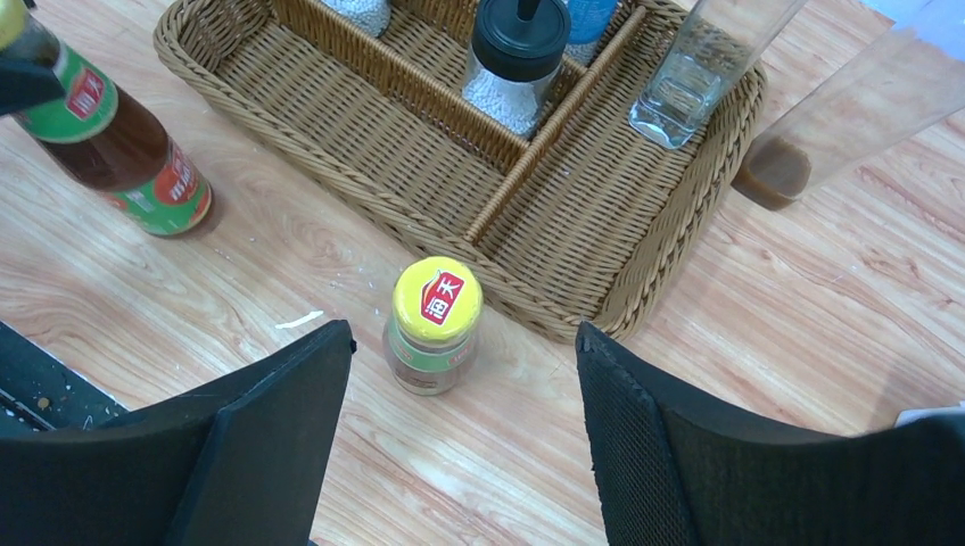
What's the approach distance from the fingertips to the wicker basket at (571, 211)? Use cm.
About 21.2 cm.
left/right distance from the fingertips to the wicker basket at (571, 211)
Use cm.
8.1 cm right.
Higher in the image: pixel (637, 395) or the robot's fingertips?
The robot's fingertips.
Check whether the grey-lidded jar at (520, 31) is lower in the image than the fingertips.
No.
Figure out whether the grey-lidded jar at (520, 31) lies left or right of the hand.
Right.
